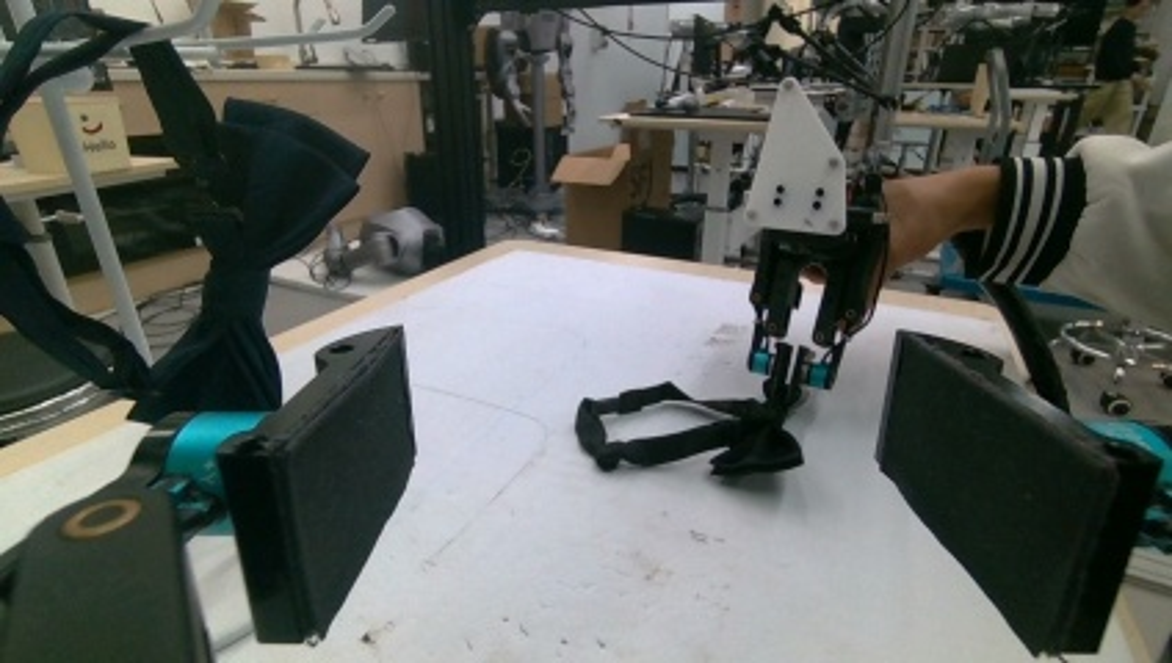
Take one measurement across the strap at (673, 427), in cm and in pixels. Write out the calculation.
True size ≈ 11.8 cm
Endpoints: (576, 425), (783, 430)
Apparent size = √((783 - 576)² + (430 - 425)²) = 207 px
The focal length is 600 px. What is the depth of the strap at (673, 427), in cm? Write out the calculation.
Distance from the camera = focal length × true size / apparent size = 600 × 11.8 / 207 = 34.2 cm
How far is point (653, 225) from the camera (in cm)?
230.0
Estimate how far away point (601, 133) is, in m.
4.553
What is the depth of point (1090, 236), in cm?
35.8
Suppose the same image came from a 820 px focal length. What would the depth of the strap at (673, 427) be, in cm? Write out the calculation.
Distance from the camera = focal length × true size / apparent size = 820 × 11.8 / 207 = 46.7 cm
